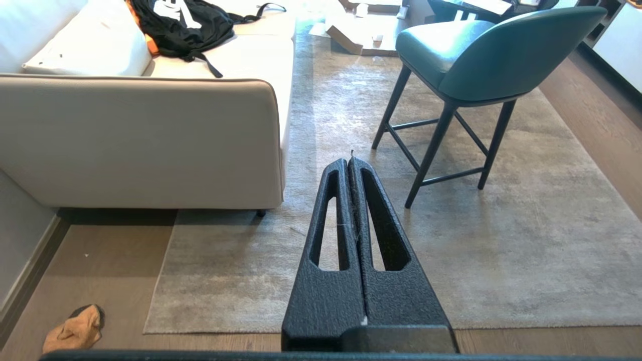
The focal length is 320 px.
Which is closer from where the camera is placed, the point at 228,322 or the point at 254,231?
the point at 228,322

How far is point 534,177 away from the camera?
1.53m

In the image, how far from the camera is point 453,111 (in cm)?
107.4

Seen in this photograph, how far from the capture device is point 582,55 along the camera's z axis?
2.27 meters

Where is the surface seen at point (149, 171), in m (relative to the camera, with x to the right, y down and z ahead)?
(-0.536, -0.037, 0.992)

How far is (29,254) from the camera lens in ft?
3.59

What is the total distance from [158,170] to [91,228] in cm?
52.6

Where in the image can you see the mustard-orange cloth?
[73,330]

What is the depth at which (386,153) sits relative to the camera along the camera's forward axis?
62.12 inches

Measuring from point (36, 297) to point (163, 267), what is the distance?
16.04 inches

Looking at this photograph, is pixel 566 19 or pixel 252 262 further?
pixel 252 262

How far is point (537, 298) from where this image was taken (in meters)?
1.18

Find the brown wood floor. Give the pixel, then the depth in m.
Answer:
(115, 270), 1.157 m

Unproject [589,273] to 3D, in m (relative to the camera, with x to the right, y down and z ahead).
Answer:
(1.035, 0.353, 1.256)

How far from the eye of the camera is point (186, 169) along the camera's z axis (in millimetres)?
993

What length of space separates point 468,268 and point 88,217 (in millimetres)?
1502

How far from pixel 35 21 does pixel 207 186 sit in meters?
0.65

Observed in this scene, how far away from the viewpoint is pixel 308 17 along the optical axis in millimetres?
2377

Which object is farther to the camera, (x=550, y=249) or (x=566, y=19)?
(x=550, y=249)
